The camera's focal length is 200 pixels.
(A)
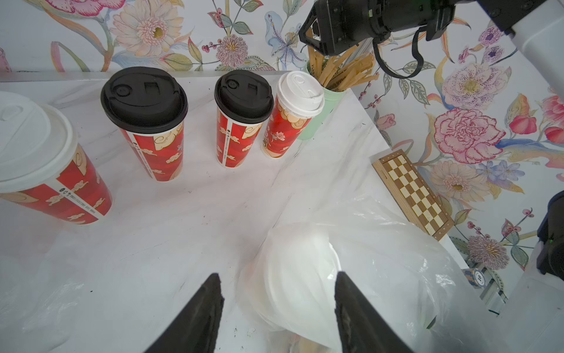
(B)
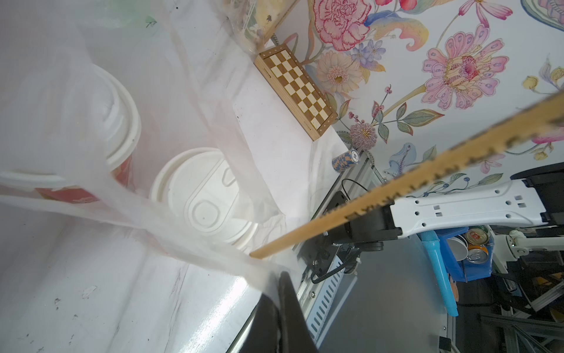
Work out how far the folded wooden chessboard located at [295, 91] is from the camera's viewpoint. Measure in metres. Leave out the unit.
0.507

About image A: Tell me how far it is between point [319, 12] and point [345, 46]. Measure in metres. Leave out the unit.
0.055

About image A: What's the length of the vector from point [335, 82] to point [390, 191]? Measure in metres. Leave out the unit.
0.320

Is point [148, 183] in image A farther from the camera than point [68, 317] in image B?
yes

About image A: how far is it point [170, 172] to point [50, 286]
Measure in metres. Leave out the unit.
0.198

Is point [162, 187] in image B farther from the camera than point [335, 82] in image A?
no

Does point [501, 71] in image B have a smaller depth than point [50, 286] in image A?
no

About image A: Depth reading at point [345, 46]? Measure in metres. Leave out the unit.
0.275

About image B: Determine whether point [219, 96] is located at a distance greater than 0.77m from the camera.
no

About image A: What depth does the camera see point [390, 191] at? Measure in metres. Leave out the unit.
0.548

